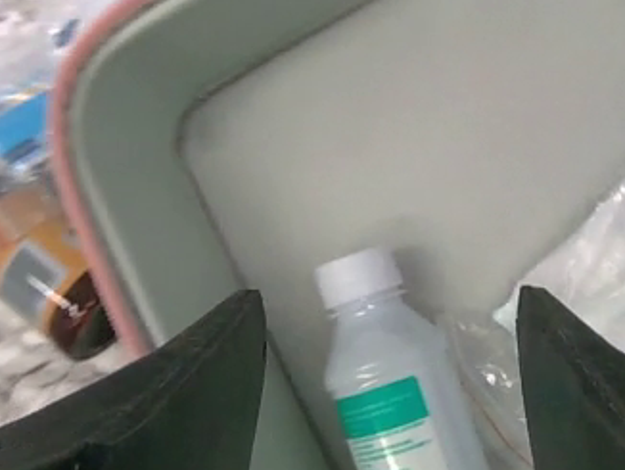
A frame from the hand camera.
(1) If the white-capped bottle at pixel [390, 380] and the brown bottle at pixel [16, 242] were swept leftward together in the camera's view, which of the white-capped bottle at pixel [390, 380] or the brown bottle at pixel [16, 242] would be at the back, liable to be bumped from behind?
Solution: The white-capped bottle.
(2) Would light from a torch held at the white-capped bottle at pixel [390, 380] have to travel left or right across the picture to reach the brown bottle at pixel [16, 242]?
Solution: Left.
